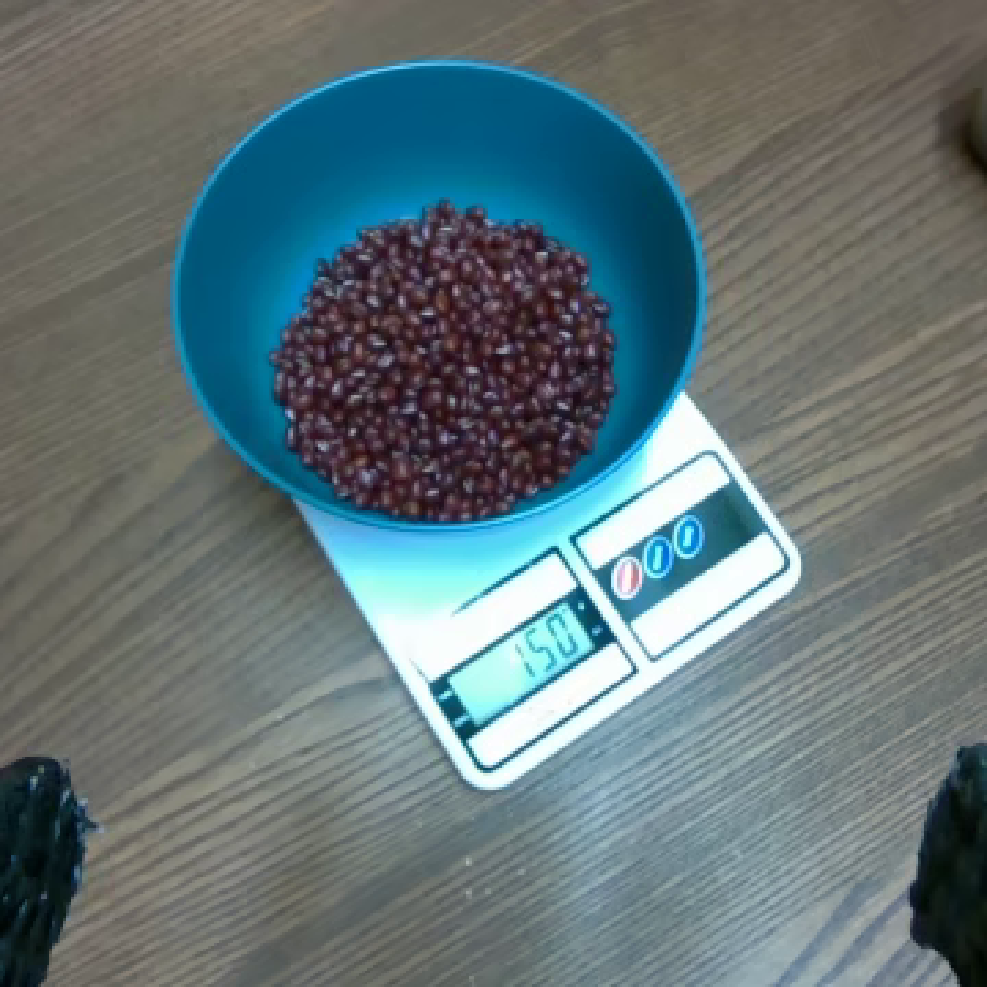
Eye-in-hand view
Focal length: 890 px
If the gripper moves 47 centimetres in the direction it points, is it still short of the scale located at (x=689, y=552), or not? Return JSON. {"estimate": false}
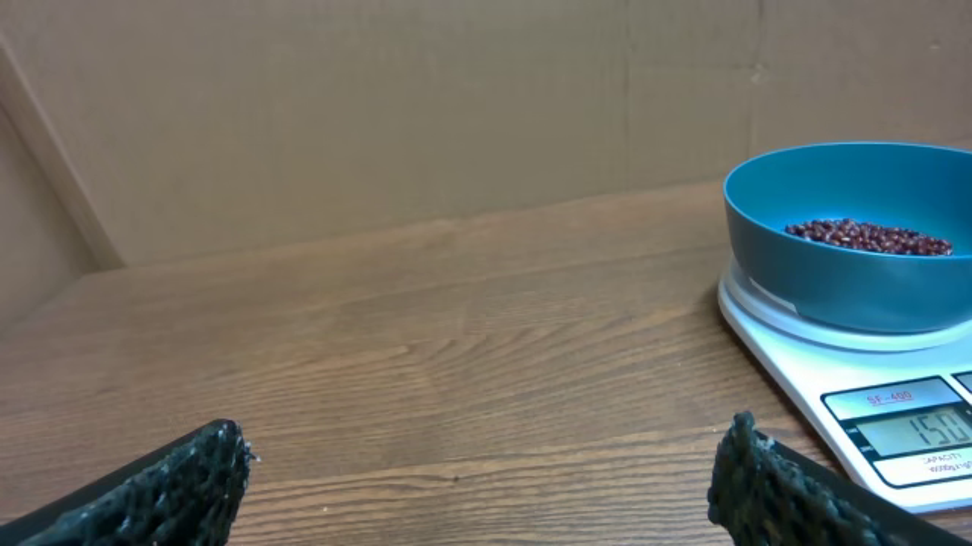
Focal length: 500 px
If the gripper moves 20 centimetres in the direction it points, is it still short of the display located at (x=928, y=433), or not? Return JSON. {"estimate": false}
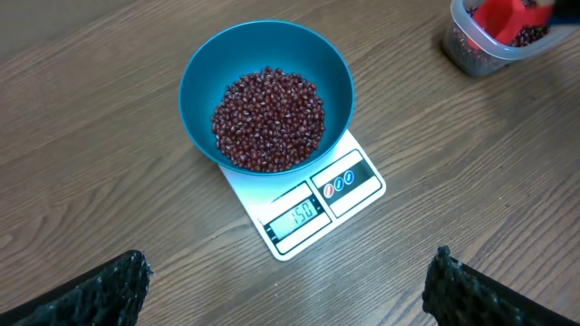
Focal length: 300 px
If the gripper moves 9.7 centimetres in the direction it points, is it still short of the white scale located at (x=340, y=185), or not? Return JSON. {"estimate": true}
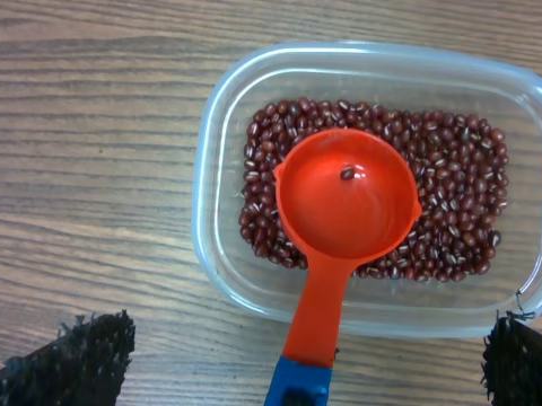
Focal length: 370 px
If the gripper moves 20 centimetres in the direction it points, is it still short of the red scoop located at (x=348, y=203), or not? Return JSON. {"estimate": false}
